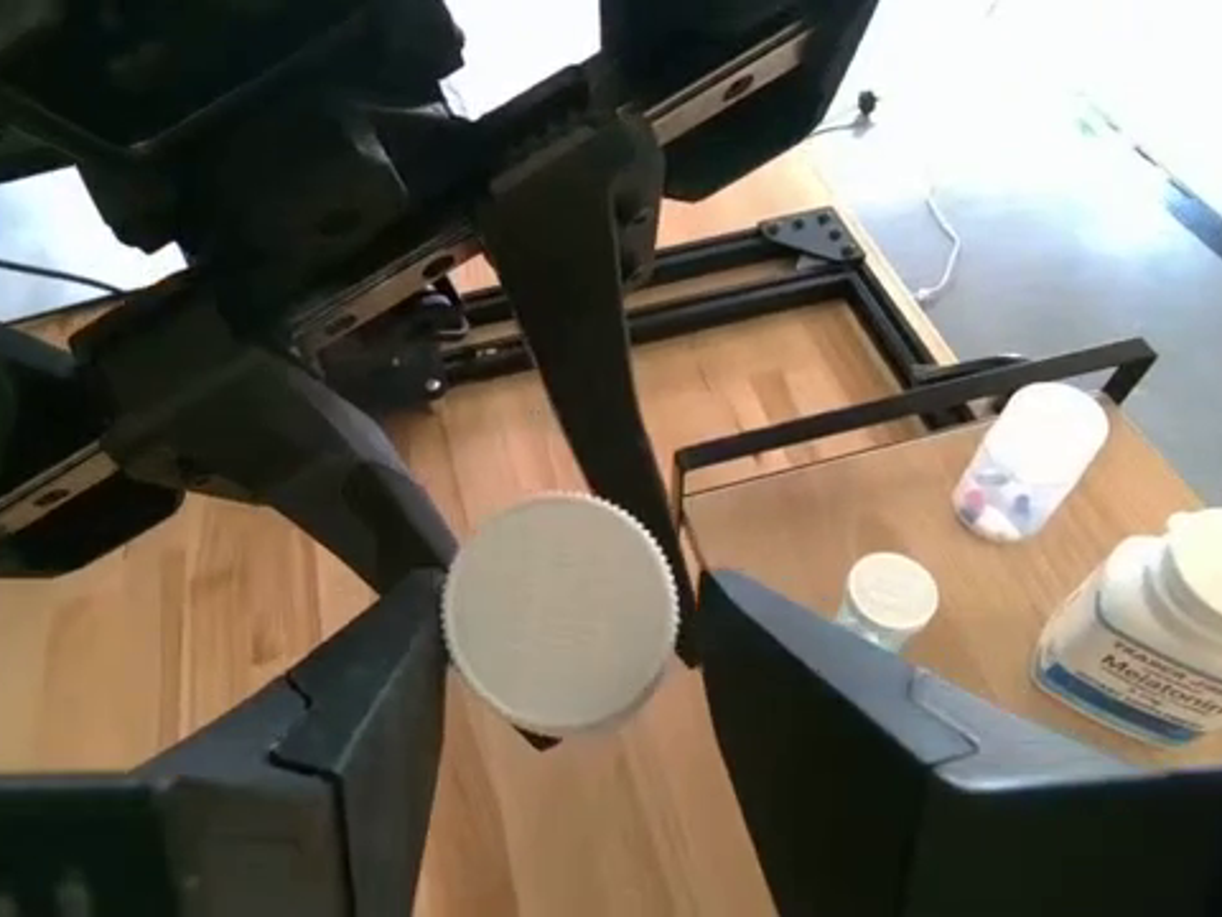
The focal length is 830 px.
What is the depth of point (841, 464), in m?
0.35
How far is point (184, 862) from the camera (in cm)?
3.5
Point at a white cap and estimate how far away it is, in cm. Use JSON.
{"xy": [561, 594], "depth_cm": 9.7}
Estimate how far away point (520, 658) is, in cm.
9.6
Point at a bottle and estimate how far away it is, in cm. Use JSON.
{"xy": [1172, 640], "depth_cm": 23.1}
